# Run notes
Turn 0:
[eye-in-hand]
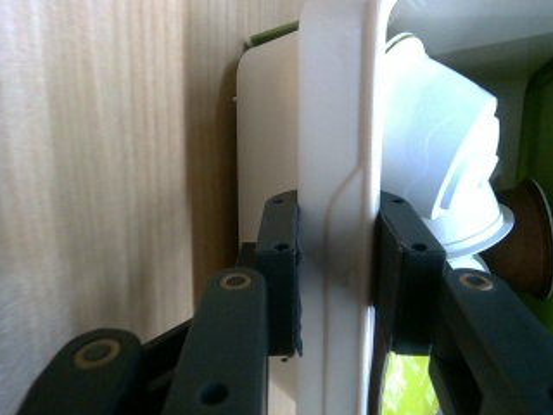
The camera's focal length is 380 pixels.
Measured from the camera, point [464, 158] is 100 mm away.
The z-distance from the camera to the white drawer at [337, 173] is 84 mm.
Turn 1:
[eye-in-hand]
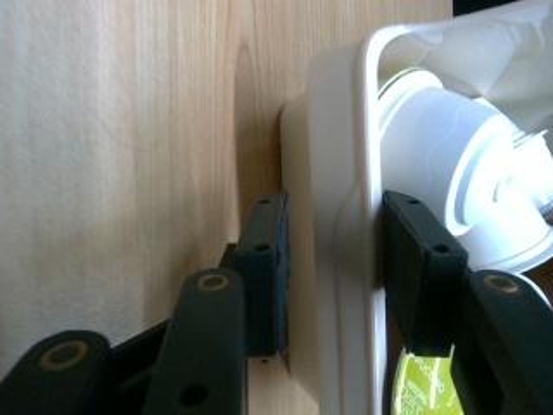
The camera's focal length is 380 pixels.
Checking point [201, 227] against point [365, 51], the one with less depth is point [365, 51].
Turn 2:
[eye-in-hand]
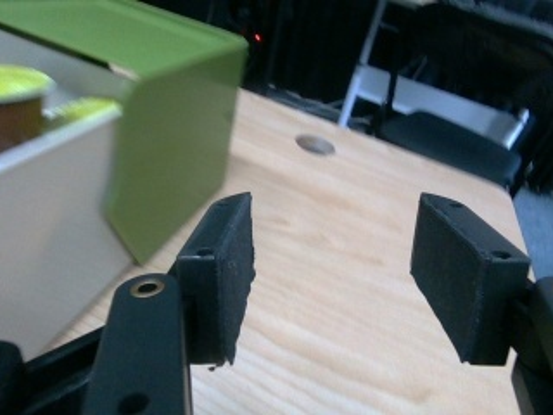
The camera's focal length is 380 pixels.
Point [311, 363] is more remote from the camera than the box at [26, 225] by 71 mm.
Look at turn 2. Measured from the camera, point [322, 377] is 214 mm away.
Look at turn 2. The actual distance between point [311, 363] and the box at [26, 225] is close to 161 mm.
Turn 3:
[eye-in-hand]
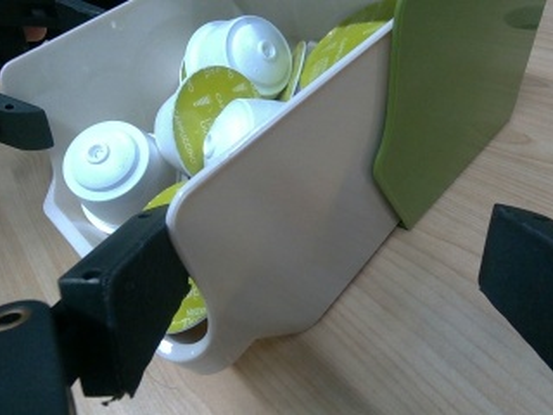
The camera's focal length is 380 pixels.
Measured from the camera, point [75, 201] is 198 mm away.
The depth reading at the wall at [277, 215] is 107 mm.
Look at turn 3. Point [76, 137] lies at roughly 188 mm from the camera.
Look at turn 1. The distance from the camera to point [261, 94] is 149 mm.
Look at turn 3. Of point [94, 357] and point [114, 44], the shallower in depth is point [94, 357].
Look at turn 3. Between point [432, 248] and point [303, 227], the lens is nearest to point [303, 227].
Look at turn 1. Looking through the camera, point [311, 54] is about 183 mm away.
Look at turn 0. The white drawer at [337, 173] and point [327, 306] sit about 32 mm from each other.
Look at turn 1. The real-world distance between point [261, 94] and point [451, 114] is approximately 73 mm.
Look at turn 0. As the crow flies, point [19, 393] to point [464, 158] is 117 mm.
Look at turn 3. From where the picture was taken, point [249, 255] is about 105 mm away.
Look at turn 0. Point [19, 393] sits 78 mm from the camera.
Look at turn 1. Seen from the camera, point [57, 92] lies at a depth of 87 mm.
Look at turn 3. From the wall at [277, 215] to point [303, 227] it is 19 mm.
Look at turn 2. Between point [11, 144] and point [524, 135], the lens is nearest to point [11, 144].
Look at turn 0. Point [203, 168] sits 130 mm from the camera.
